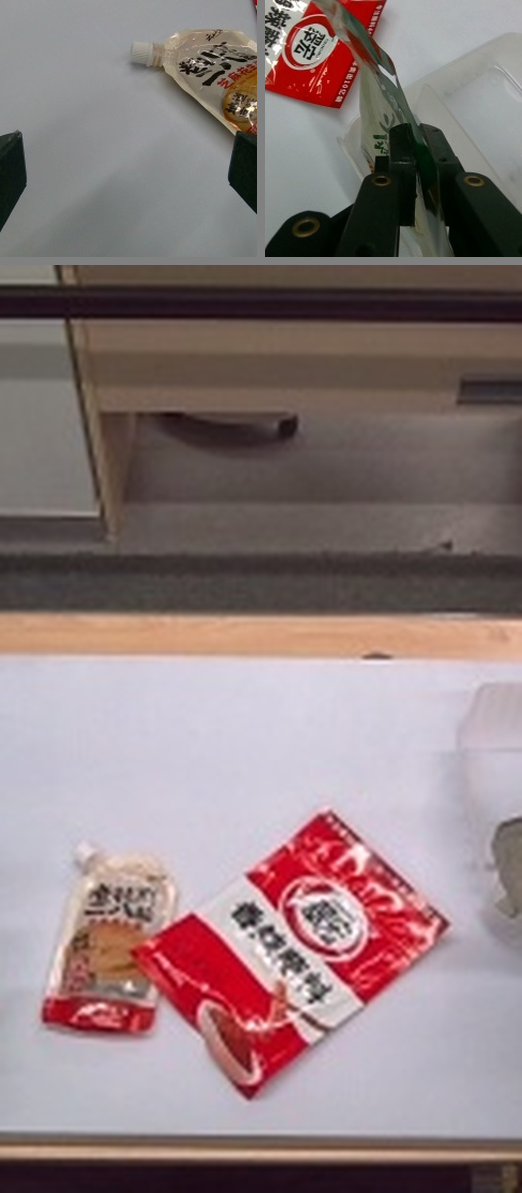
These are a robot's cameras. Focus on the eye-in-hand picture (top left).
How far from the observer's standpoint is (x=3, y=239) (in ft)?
0.410

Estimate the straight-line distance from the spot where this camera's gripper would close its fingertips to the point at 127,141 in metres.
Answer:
0.049

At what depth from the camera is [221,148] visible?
6.34 inches

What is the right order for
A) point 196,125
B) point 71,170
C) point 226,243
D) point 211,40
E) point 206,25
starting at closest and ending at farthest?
point 226,243 < point 71,170 < point 196,125 < point 211,40 < point 206,25

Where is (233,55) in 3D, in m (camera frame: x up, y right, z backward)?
(0.059, 0.083, -0.196)

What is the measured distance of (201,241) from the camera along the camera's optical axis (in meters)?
0.129

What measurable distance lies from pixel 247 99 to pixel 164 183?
8.0 cm

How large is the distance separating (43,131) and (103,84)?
64 millimetres

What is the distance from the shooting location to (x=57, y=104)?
7.16 inches

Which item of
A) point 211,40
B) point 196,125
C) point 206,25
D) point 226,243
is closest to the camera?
point 226,243

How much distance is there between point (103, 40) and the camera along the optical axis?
0.229 metres

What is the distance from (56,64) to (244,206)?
0.182 metres

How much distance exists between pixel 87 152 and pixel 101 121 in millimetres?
28

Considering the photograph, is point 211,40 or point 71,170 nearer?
point 71,170

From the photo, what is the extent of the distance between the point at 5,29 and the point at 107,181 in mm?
211

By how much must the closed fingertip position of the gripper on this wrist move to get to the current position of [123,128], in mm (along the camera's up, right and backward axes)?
(7, 0, -55)

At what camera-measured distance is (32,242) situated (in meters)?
0.125

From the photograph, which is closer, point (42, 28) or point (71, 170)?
point (71, 170)

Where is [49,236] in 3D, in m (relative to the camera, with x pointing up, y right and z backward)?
(-0.061, -0.045, -0.127)

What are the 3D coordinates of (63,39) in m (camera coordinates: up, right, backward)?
(0.091, -0.067, -0.231)

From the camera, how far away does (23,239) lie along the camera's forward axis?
0.126 m

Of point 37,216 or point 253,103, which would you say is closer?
point 37,216

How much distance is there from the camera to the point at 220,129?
0.556ft

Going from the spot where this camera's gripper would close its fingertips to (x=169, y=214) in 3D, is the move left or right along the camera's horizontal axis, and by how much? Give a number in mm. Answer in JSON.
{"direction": "right", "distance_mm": 27}

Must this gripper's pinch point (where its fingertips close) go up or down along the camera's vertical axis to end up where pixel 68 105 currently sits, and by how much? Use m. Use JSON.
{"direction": "up", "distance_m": 0.026}

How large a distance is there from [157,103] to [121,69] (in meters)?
0.049

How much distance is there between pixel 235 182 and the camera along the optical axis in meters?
0.096
